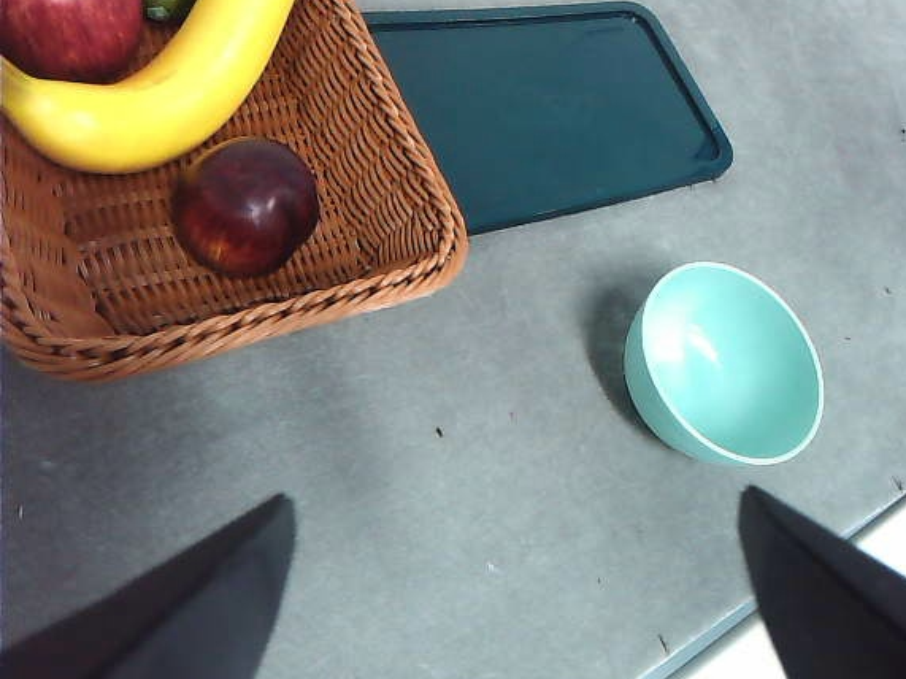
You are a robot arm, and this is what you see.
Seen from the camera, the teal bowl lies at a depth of 457 millimetres.
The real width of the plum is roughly 66 millimetres.
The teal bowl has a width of 118 millimetres.
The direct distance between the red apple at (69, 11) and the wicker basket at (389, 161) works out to 149 millimetres.
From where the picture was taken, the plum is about 312 millimetres away.
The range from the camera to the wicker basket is 372 millimetres.
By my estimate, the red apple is 310 millimetres from the camera.
